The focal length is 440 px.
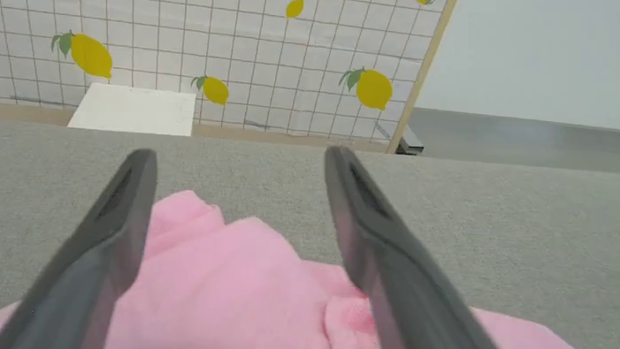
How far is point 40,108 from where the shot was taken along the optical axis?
815mm

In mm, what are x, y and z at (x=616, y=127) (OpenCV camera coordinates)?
(874, -141, 1396)

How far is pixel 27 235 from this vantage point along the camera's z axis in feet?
0.822

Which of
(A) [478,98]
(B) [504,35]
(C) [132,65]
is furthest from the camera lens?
(A) [478,98]

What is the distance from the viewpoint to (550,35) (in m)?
1.149

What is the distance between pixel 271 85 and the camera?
2.895 feet

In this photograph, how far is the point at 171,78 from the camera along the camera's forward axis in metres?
0.829

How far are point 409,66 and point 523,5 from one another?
38.8 centimetres

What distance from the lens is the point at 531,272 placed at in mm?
348

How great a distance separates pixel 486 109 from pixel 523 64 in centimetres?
14.3

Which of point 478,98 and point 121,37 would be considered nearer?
point 121,37

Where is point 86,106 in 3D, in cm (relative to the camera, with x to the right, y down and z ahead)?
(-41.9, -12.7, 74.5)

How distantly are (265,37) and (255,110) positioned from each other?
0.166m

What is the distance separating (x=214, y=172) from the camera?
0.353m

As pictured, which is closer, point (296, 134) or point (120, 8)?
point (120, 8)

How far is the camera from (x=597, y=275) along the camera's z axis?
365 mm

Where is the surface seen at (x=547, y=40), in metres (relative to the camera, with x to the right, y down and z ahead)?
(0.580, -0.338, 1.156)

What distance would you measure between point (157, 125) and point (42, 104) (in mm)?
298

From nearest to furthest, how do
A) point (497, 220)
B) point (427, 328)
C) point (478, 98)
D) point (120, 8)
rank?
point (427, 328)
point (497, 220)
point (120, 8)
point (478, 98)

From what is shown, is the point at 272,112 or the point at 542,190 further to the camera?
the point at 272,112

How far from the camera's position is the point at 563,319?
32.0 centimetres

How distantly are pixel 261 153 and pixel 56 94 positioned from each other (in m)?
0.641
